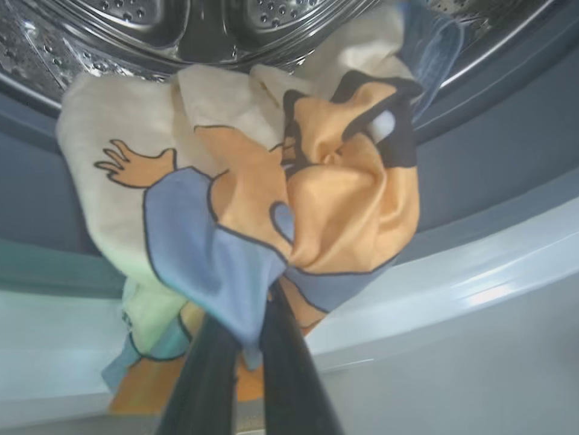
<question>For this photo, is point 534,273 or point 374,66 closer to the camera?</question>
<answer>Point 374,66.</answer>
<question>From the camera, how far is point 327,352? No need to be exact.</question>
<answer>198mm.</answer>
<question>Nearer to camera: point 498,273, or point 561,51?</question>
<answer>Point 561,51.</answer>
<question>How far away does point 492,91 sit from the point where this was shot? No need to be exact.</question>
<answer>157mm.</answer>
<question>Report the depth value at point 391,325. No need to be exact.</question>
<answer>202mm.</answer>
